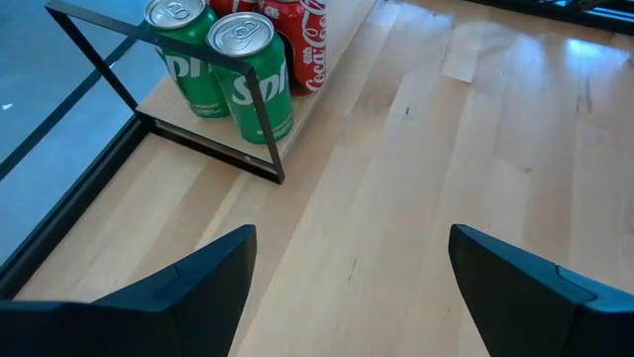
A point further along the ray from the green can at <181, 19> past the red Coca-Cola can at <307, 21> lies on which side of the red Coca-Cola can at <307, 21>, right or left?
Answer: Right.
In a mirror-image copy of the picture, is the red Coca-Cola can at <307, 21> farther right than the green can at <181, 19>?
Answer: No.
